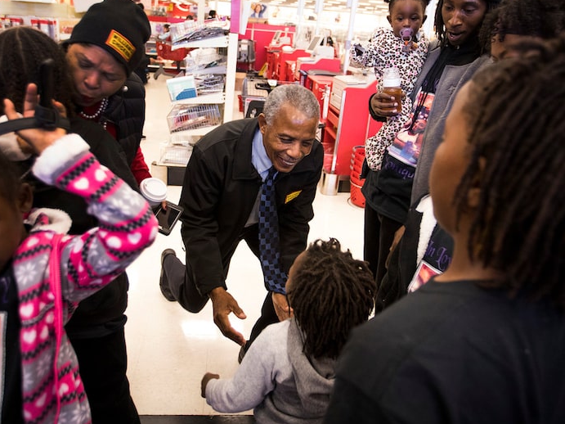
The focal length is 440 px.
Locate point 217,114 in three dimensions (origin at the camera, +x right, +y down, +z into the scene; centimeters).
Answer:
(-72, -107, 484)

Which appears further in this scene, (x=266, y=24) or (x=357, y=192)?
(x=266, y=24)

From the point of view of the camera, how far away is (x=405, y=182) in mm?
1963

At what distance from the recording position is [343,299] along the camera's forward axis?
1.23 metres

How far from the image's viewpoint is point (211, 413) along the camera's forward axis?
1995mm

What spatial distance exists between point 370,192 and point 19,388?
5.44 feet

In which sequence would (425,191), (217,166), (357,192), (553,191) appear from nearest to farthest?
(553,191) < (425,191) < (217,166) < (357,192)

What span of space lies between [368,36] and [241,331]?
1496 centimetres

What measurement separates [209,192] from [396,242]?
845mm

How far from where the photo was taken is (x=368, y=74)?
6387 mm

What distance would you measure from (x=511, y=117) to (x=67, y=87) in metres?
1.09

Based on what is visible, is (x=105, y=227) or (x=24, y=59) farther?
(x=24, y=59)

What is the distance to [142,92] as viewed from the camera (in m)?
2.27

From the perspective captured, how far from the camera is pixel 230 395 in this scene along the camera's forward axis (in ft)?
4.51

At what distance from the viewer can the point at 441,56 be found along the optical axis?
190 centimetres

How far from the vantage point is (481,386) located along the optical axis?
21.0 inches

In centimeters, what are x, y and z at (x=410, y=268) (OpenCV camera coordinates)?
(41, 18, 142)

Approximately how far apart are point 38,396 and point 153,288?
203cm

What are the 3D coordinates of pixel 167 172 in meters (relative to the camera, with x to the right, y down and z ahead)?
(-1.26, -0.43, 4.81)

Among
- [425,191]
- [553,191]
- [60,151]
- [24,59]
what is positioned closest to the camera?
[553,191]

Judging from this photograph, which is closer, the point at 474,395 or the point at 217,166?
the point at 474,395

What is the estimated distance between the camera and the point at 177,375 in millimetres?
2218

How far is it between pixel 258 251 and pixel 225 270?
0.21 meters
